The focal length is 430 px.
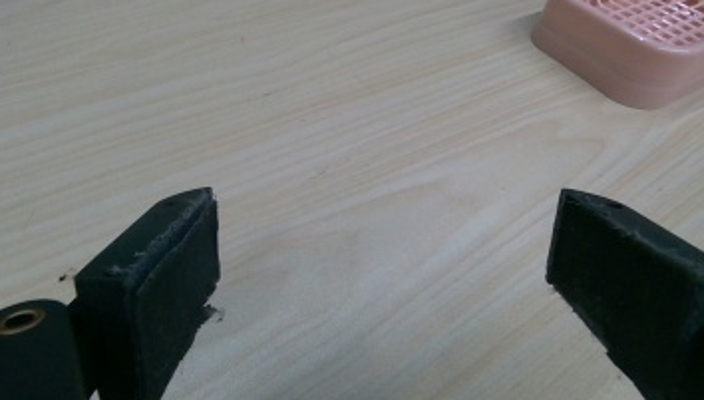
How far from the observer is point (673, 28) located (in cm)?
25.1

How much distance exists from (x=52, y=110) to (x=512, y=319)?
0.220 meters

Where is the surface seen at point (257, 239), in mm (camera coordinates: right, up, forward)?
(-36, -15, 165)

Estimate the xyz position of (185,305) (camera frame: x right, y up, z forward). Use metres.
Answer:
(-0.031, -0.020, 0.081)

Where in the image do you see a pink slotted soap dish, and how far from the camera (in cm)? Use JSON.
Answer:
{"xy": [655, 24], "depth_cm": 25.2}

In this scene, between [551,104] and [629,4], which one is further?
[629,4]

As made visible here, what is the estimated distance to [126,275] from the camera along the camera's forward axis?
0.063m

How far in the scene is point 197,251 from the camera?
8.5 cm

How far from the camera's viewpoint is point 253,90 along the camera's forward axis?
8.52 inches

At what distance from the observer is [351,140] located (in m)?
0.199

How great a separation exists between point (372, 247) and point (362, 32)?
146 mm

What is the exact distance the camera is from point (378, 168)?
0.624ft

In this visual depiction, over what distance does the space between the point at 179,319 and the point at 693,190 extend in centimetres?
21.7

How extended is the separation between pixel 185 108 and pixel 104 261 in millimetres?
155

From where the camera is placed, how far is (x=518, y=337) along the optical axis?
148 millimetres

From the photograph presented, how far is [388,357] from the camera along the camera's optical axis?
142 mm

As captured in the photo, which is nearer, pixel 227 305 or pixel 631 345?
pixel 631 345
